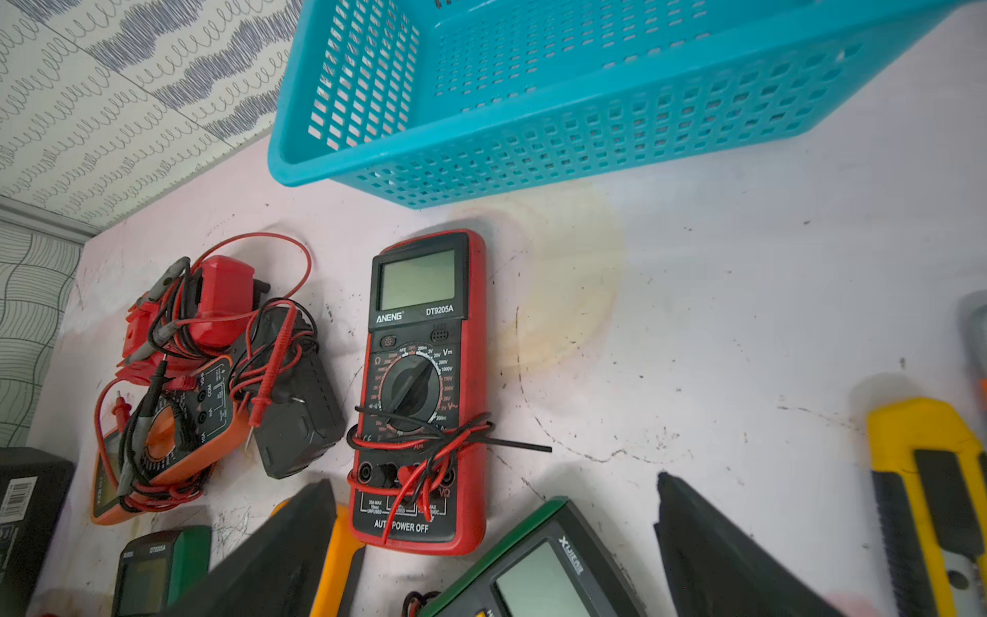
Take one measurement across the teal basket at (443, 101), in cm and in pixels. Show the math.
Physical size ≈ 33.2 cm
Opposite edges: (278, 104), (840, 104)
Apparent size = 840 − 278 = 562 px
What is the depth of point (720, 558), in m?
0.068
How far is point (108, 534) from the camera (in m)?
0.362
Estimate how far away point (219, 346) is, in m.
0.326
